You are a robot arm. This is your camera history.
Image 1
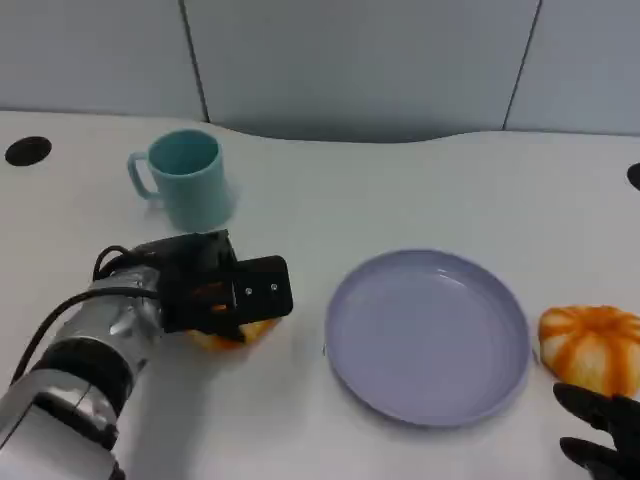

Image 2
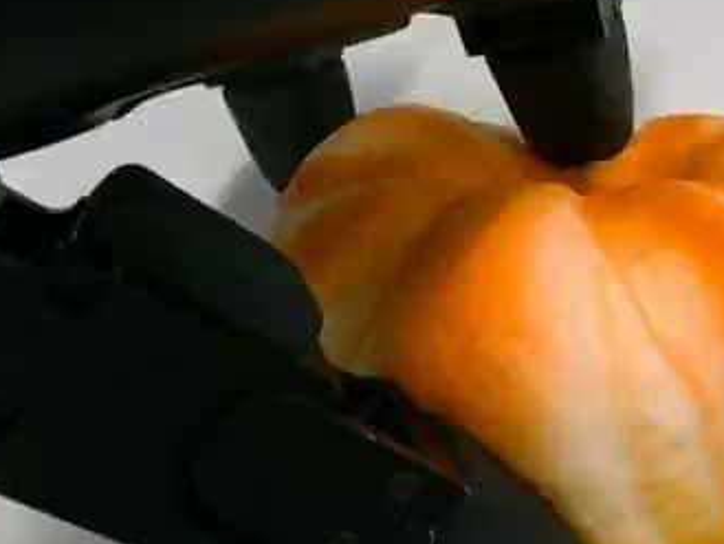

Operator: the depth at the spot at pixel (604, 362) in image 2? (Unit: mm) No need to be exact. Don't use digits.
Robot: one hundred six millimetres
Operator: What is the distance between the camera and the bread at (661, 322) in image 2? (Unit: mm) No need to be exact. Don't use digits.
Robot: one hundred ten millimetres
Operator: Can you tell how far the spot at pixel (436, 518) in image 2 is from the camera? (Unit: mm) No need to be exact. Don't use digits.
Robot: ninety-two millimetres
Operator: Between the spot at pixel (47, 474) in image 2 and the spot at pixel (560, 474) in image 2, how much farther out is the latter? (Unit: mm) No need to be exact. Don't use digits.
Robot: twenty-three millimetres
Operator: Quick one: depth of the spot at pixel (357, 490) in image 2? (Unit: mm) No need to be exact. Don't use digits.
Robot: eighty-nine millimetres
